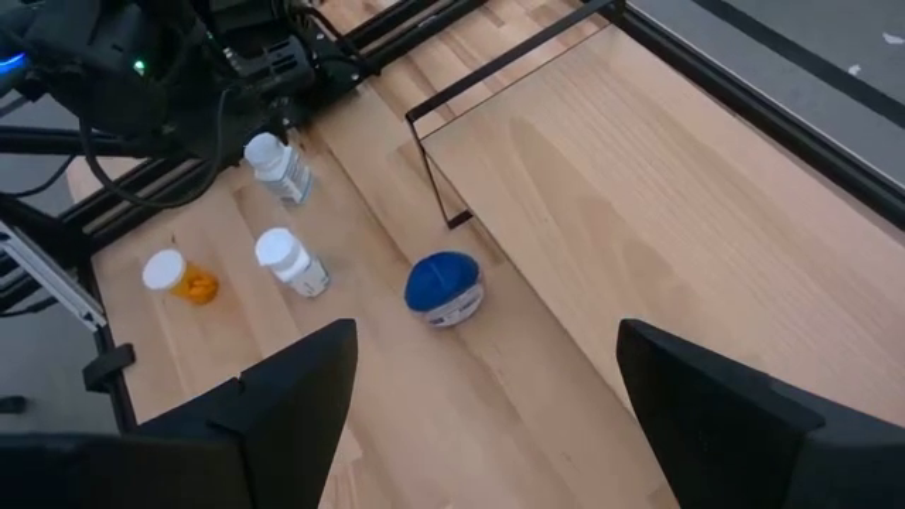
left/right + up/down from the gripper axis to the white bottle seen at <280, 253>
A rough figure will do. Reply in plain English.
To center the white bottle seen at <280, 253> on the tool axis, the gripper moves 17cm to the left and 9cm down.
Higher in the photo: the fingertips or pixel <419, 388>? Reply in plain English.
In the photo, the fingertips appear higher than pixel <419, 388>.
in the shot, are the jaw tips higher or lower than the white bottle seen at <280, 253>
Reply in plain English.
In the shot, the jaw tips appear lower than the white bottle seen at <280, 253>.
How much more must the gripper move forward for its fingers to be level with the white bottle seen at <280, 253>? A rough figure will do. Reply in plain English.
The forward offset of the white bottle seen at <280, 253> from the gripper's fingertips along the gripper's pointing direction is 31cm.
